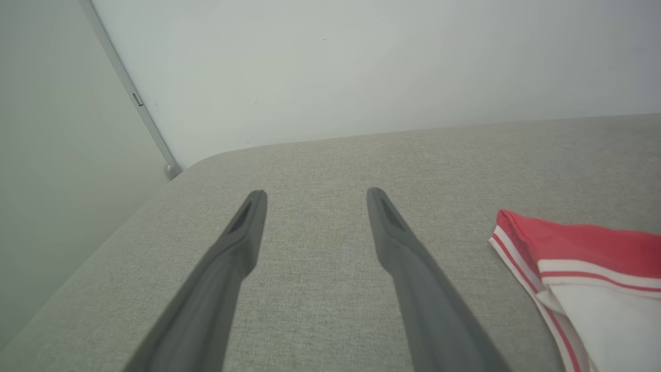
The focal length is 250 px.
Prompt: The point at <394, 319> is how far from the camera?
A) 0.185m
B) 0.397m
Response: A

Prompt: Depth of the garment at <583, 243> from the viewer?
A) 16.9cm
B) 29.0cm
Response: A

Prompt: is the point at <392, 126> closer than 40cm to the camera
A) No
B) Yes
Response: A

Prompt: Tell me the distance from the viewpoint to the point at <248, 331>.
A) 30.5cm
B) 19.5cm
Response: B

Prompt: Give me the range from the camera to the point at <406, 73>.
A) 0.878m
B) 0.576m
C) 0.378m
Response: B

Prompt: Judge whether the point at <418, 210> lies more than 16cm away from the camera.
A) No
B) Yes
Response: B

